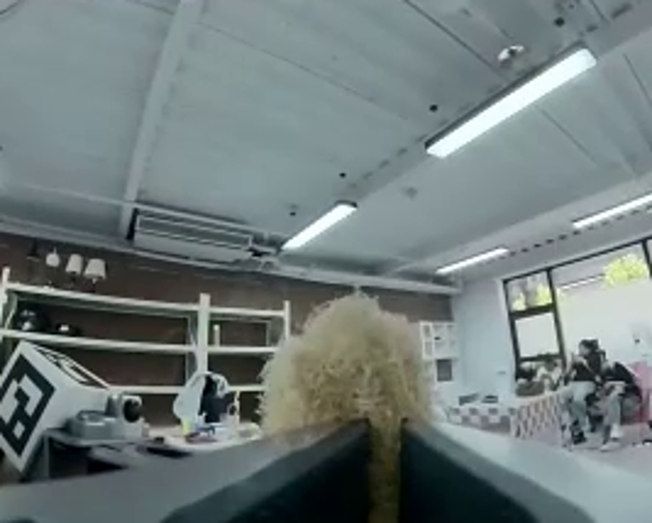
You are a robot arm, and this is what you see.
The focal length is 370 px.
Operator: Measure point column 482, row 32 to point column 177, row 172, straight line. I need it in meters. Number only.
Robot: 2.80
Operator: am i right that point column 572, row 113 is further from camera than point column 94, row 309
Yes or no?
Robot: no
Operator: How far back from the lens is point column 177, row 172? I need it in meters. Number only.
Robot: 3.32
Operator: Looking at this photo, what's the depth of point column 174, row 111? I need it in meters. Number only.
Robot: 2.53
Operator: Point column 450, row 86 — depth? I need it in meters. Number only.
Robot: 2.28
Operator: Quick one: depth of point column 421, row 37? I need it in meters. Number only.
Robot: 1.90
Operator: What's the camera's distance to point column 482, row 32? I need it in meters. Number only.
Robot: 1.81
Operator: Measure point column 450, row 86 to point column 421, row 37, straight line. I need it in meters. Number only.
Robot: 0.51
